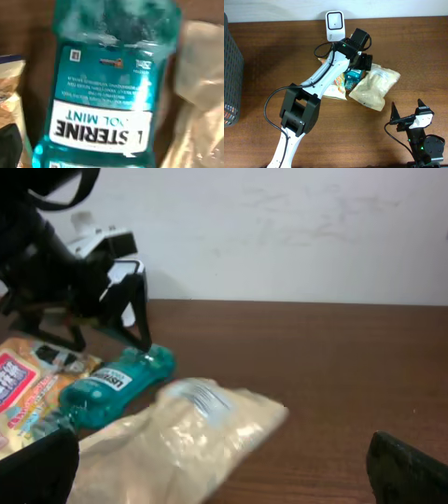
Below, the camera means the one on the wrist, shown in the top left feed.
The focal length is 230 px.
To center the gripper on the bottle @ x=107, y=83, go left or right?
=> left
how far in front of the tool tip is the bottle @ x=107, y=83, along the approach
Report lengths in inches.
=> 1.3
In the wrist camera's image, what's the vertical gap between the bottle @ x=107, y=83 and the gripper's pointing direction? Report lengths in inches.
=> up by 0.2
